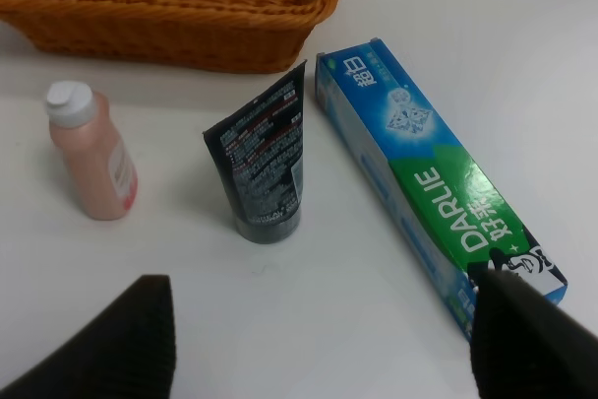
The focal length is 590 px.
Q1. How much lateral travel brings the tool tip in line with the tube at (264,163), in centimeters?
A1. 3.3 cm to the left

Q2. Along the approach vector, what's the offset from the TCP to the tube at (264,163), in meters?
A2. about 0.230 m

